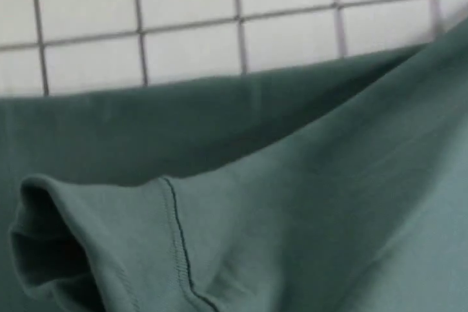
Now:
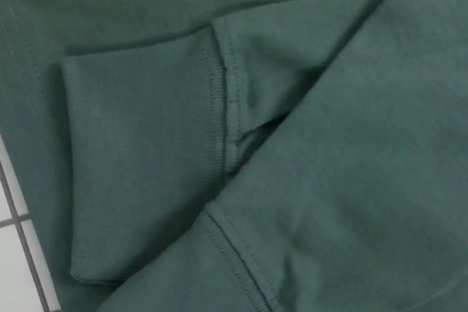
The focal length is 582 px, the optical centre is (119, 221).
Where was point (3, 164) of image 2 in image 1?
out of view
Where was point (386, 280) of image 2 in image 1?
out of view
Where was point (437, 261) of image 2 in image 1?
out of view
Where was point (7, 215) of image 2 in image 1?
out of view
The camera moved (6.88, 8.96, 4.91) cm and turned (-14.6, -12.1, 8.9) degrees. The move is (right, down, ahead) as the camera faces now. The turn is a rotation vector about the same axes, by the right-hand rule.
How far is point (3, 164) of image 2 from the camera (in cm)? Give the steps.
In image 1: out of view, so can't triangulate
Depth by eye ≈ 22.9 cm
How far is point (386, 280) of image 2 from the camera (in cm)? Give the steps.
In image 1: out of view, so can't triangulate
Depth by eye ≈ 20.6 cm
